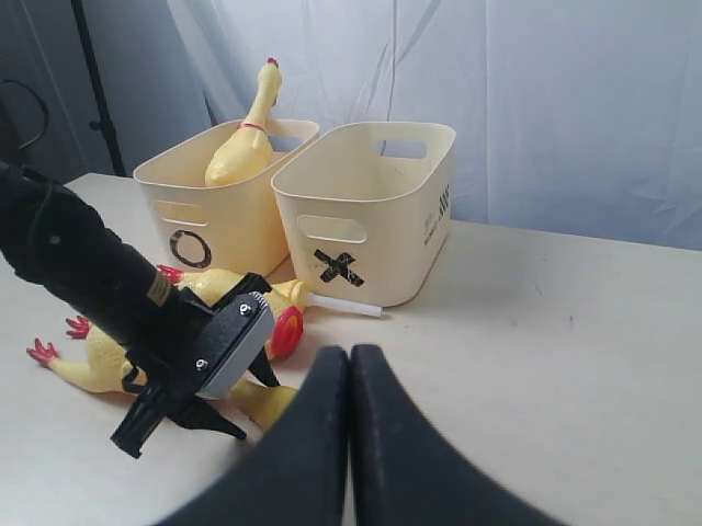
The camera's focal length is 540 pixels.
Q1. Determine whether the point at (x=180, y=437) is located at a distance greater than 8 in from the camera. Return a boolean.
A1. true

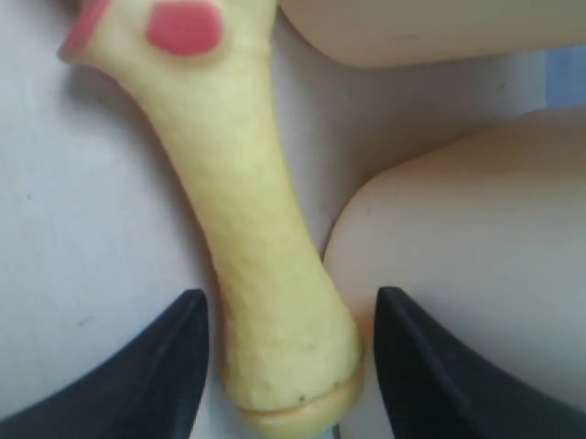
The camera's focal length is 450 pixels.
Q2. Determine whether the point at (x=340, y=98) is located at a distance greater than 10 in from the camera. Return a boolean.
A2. false

